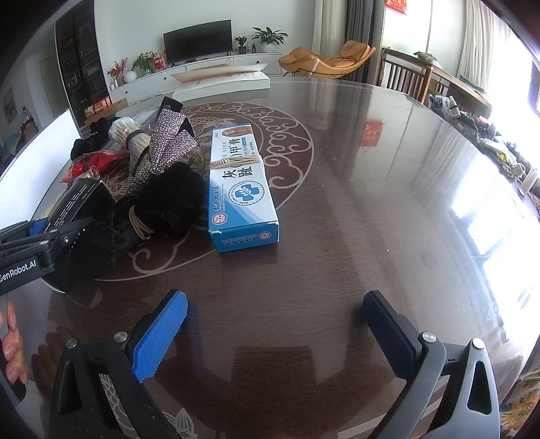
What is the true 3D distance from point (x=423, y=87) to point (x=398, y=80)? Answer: 40.0 cm.
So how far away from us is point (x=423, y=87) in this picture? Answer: 111.9 cm.
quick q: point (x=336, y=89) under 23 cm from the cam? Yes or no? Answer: No.
